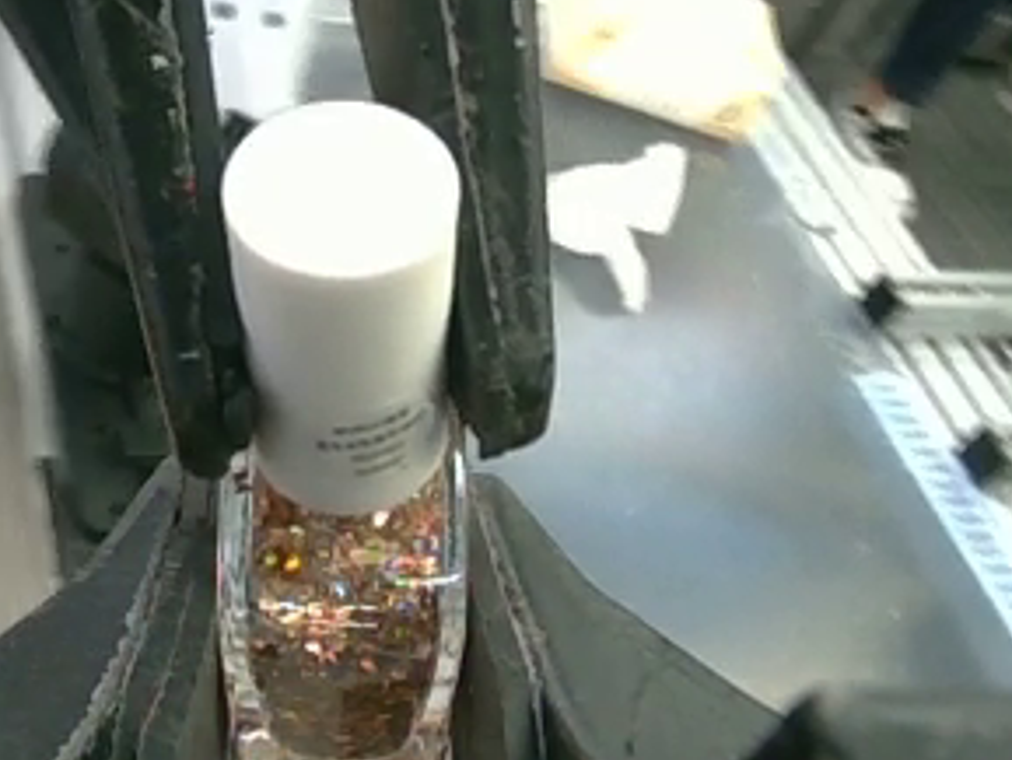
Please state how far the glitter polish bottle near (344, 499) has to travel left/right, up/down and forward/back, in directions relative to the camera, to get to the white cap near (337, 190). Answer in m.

0.000 meters to the left, 0.022 meters up, 0.018 meters back.

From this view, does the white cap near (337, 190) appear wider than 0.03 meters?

No.

